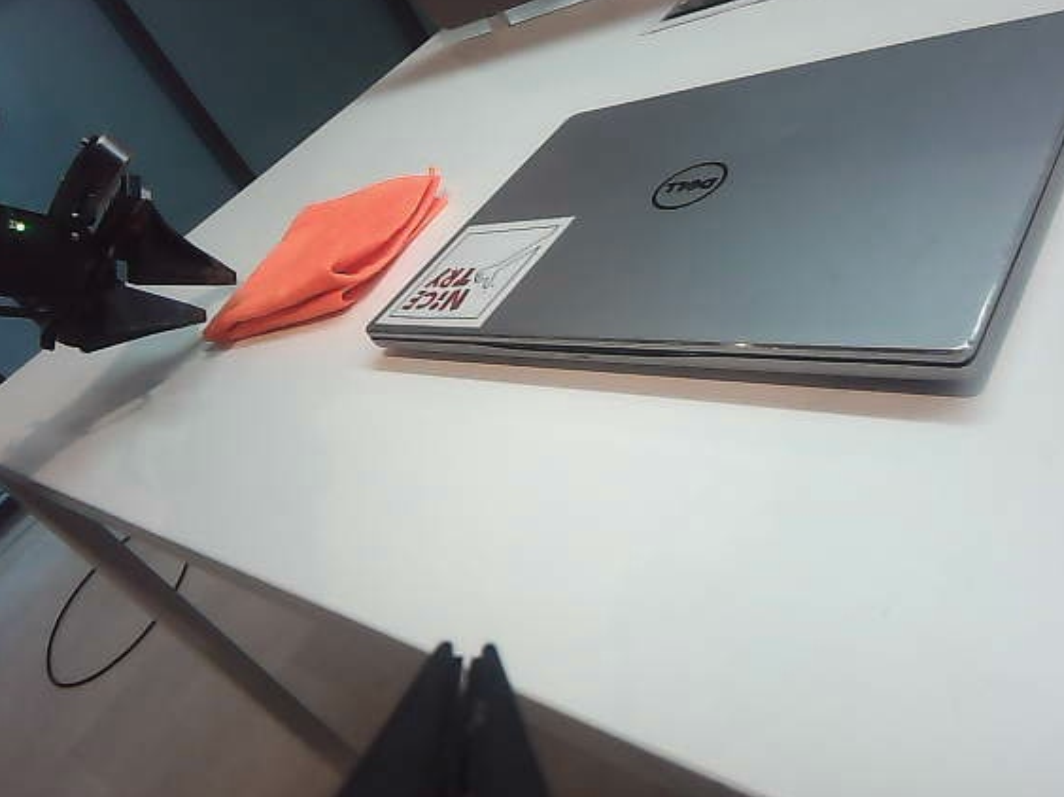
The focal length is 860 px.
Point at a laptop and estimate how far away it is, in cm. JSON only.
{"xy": [830, 218], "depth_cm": 34.6}
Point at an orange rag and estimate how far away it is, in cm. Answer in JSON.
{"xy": [339, 240], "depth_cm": 62.2}
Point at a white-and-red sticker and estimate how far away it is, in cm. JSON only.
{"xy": [486, 263], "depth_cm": 47.0}
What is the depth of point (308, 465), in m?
0.43
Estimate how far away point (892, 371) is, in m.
0.28
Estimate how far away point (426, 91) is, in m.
0.97
